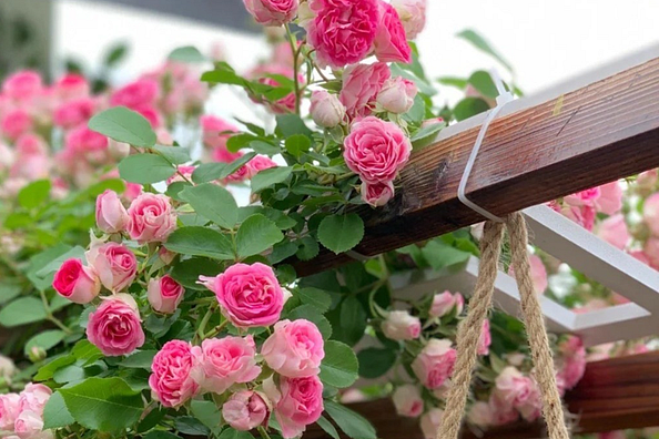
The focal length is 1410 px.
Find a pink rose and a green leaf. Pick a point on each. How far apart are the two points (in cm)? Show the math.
Pink rose: at (249, 294), depth ≈ 66.9 cm
Green leaf: at (103, 404), depth ≈ 71.3 cm
Difference in the image plane ≈ 9.1 cm
Depth difference = 71.3 - 66.9 = 4.4 cm
Distance = √(difference in the image plane² + depth difference²) = √(9.1² + 4.4²) = 10.1 cm
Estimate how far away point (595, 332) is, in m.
0.936
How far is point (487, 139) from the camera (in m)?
0.704
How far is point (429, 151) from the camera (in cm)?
74.2
